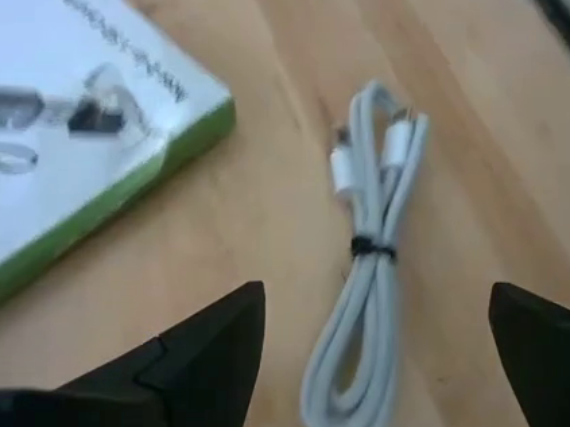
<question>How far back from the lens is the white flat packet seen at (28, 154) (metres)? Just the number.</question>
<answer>0.115</answer>
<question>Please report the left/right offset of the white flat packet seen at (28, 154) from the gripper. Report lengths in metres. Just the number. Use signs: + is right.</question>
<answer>-0.093</answer>
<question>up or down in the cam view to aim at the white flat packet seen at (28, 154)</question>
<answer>up</answer>
